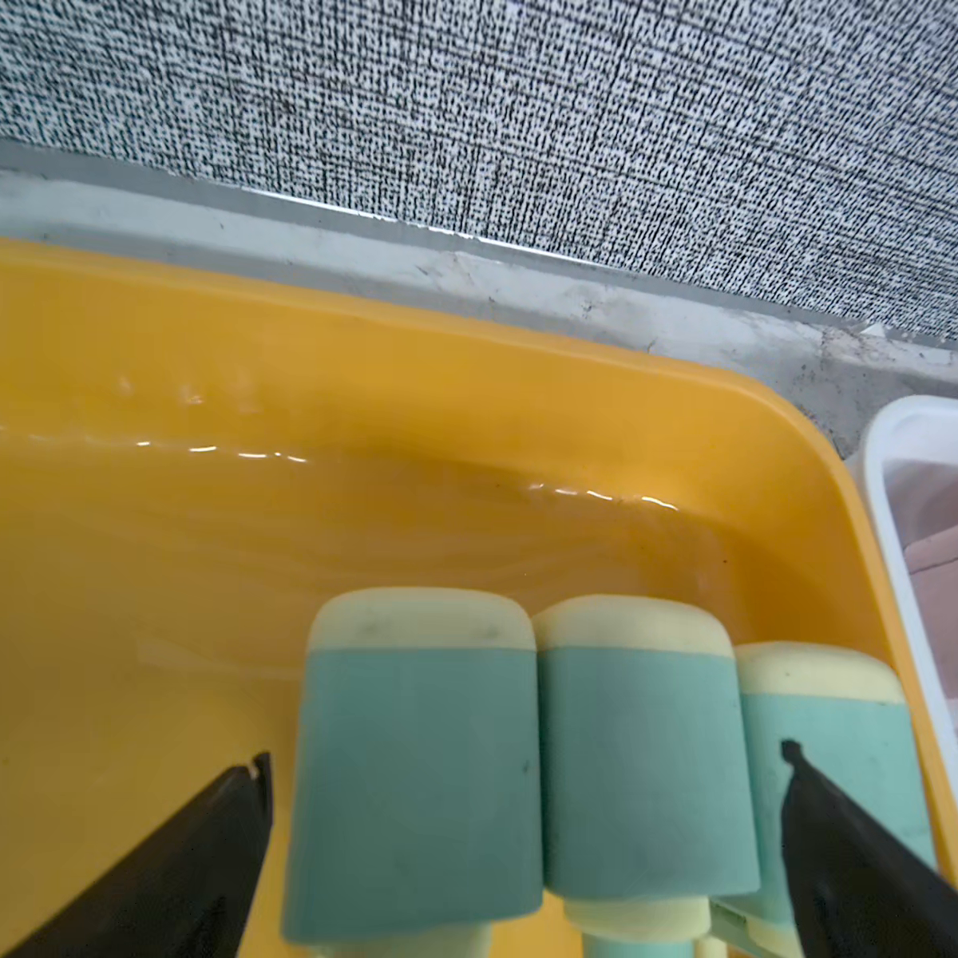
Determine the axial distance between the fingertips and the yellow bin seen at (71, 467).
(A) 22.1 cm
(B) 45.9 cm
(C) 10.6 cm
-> C
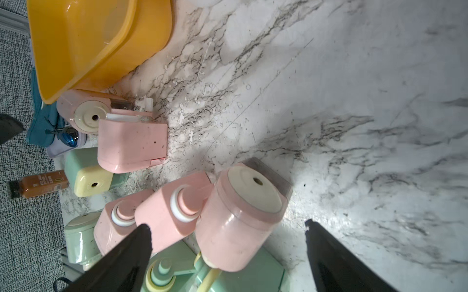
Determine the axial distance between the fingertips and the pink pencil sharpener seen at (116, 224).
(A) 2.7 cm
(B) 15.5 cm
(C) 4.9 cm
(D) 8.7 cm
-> D
